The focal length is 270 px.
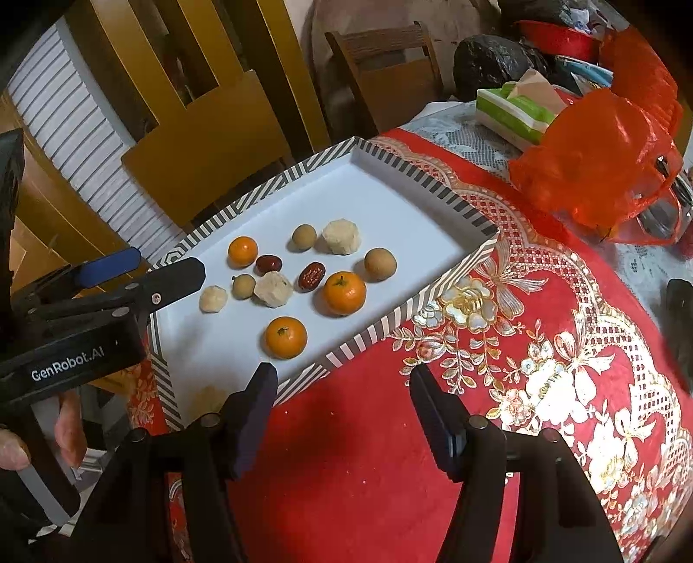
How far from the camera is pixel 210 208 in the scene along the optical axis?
0.662 metres

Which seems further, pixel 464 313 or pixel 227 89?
pixel 227 89

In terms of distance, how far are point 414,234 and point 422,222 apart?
0.063 ft

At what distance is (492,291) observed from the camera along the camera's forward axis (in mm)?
204

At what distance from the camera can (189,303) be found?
0.269 m

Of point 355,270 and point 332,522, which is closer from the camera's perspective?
point 332,522

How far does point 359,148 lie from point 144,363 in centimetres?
38.2

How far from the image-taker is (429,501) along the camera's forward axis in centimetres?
14.0

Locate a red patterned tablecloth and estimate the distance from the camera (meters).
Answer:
(542,367), 0.163 meters

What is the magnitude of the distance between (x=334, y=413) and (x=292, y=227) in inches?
7.88

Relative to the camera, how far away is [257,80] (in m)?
0.463

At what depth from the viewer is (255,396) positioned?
0.091 metres

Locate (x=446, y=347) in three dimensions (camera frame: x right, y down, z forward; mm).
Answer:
(81, 38, 192)

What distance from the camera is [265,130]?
22.05 inches

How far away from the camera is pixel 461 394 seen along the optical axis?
17.2cm

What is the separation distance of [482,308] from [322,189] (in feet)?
0.747

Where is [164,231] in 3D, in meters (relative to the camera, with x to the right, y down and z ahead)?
(-0.511, -0.191, 0.624)

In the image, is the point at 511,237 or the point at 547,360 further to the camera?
the point at 511,237
